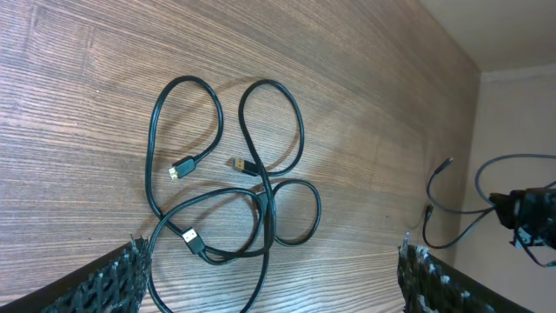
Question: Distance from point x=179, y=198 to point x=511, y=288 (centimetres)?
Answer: 82.6 centimetres

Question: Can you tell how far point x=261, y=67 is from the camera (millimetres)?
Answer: 342 millimetres

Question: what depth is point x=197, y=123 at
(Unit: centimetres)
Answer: 29.7 centimetres

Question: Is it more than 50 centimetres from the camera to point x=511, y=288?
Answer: yes

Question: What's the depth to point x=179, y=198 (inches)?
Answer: 11.5 inches

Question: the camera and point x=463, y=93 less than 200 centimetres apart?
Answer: yes

